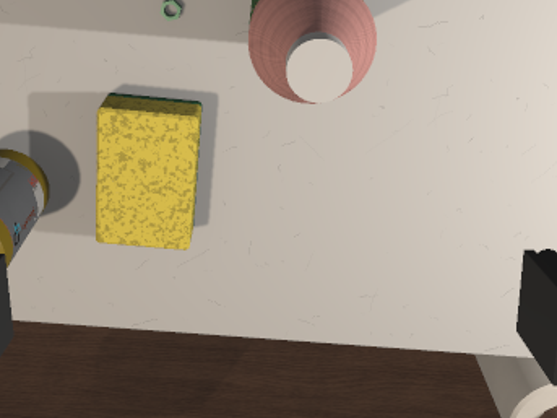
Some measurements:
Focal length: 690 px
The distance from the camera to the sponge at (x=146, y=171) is 0.479 m.
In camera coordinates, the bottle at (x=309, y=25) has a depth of 0.320 m.
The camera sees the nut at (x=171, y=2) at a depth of 0.452 m.
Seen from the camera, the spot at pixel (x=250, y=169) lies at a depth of 0.518 m.
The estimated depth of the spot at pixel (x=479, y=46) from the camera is 0.476 m.
